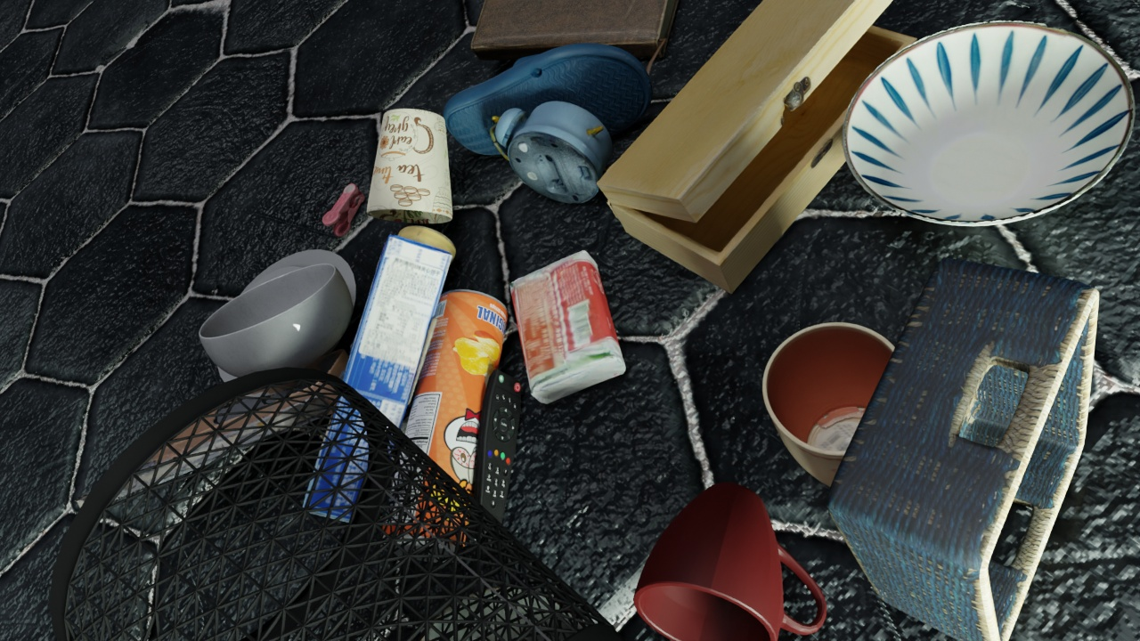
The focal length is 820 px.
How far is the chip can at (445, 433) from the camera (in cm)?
65.5
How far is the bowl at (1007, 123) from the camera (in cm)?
58.2
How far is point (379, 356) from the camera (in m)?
0.631
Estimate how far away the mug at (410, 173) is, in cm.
80.9
